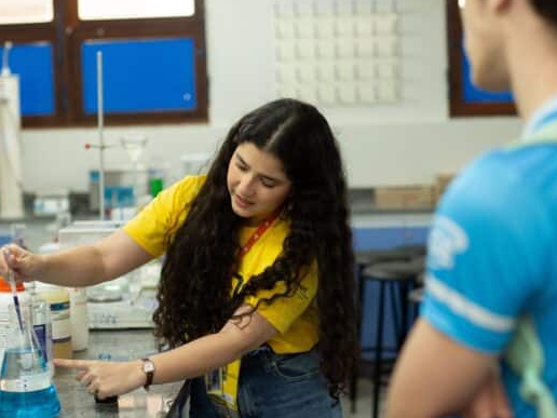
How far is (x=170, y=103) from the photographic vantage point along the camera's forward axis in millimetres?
5281

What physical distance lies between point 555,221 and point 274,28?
14.5 feet

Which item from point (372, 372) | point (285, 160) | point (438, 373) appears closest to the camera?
point (438, 373)

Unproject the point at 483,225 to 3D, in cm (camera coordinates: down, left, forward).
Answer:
(2, -19, 86)

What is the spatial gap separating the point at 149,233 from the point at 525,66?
1234mm

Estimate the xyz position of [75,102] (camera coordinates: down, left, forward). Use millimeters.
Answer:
(-617, 1176, 5316)

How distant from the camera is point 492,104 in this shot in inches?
204

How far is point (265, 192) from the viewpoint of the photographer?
187 centimetres

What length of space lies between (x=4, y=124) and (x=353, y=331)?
352cm

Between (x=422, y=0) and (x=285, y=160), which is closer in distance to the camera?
(x=285, y=160)

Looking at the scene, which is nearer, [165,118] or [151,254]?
[151,254]

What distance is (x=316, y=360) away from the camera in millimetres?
1959

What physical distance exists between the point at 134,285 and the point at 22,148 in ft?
9.22

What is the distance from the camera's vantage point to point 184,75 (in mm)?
5251

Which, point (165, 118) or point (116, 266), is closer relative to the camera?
point (116, 266)

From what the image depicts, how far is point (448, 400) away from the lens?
36.0 inches

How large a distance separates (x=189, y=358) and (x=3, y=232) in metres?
3.53

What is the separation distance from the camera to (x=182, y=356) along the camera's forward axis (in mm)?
1754

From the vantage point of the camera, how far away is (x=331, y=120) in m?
5.25

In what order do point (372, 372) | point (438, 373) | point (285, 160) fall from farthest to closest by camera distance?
1. point (372, 372)
2. point (285, 160)
3. point (438, 373)

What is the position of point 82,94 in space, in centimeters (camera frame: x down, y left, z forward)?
(-66, 113, 531)

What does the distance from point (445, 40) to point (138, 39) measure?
173 centimetres

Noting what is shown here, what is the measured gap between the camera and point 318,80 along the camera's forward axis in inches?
204
